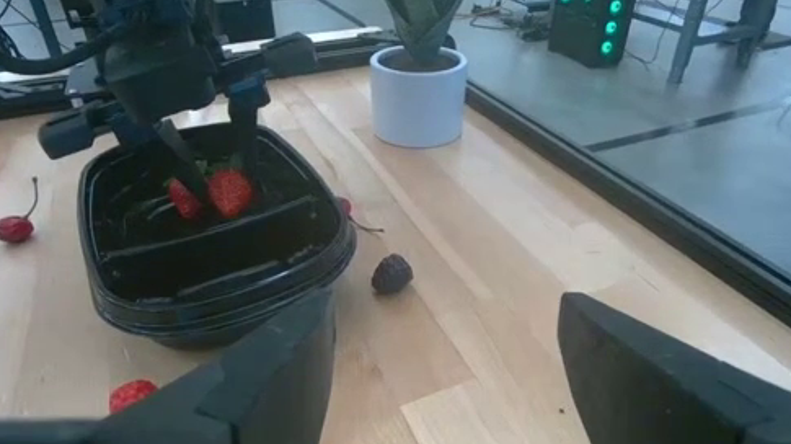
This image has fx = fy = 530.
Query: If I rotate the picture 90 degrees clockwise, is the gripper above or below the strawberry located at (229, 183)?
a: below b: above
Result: a
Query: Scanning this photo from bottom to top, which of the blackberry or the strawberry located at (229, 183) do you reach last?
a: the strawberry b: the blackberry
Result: a
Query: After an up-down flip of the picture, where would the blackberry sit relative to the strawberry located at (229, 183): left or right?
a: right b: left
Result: a
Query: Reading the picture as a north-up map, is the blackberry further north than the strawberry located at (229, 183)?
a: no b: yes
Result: a
